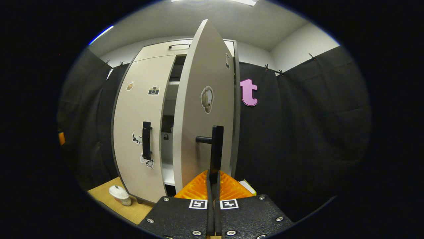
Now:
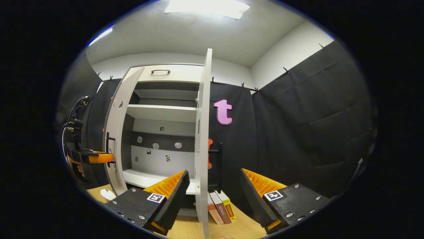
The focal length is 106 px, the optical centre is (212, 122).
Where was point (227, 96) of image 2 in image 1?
[251, 76]
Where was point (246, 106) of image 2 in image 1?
[271, 88]
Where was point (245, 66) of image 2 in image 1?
[265, 48]
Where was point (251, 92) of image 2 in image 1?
[276, 74]
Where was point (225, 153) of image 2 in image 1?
[250, 136]
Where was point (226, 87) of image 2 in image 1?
[250, 67]
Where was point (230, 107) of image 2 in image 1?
[255, 87]
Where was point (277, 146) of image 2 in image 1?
[303, 134]
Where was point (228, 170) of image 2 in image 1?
[251, 156]
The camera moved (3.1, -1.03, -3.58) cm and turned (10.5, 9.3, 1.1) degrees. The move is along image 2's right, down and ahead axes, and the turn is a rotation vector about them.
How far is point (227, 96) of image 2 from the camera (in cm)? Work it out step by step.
Match in image 1: (251, 76)
Lens distortion: too large to triangulate
Estimated depth ≈ 53.7 cm
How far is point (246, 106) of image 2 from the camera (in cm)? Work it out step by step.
Match in image 1: (271, 88)
Lens distortion: too large to triangulate
Estimated depth ≈ 54.1 cm
